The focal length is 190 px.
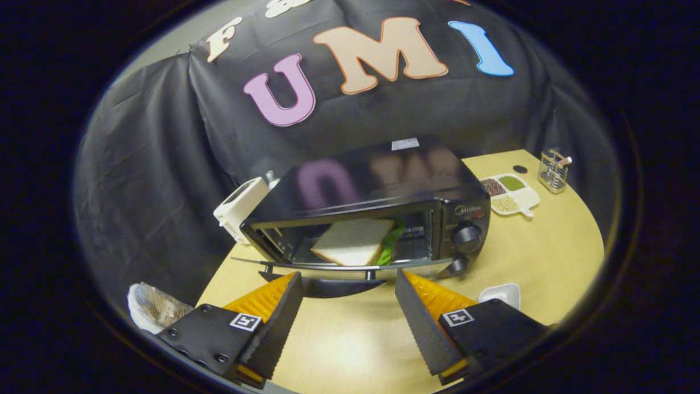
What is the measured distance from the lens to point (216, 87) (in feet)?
1.76

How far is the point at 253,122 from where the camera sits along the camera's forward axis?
0.66 metres

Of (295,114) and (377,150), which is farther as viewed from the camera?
(295,114)

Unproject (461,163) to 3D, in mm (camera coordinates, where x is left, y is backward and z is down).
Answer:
(-144, -207, -50)

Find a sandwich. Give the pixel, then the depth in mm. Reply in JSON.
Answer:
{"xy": [354, 240], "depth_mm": 274}

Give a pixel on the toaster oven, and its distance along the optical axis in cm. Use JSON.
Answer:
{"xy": [374, 208], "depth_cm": 19.1}

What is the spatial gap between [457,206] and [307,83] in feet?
2.14

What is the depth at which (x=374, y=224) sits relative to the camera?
0.29 m

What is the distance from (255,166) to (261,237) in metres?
0.68

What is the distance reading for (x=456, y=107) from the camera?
0.48 m

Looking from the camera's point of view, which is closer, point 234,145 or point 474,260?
point 474,260

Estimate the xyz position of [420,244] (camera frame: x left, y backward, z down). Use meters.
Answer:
(-0.125, -0.302, 0.095)

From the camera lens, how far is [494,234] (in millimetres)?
285

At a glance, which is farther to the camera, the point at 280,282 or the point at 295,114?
the point at 295,114

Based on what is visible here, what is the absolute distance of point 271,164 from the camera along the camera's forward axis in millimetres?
806

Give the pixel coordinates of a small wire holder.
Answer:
(553, 171)

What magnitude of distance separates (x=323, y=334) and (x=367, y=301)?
0.360 ft

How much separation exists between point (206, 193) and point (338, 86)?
76.6 cm

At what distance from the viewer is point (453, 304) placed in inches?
3.04

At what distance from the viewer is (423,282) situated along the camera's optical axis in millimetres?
113
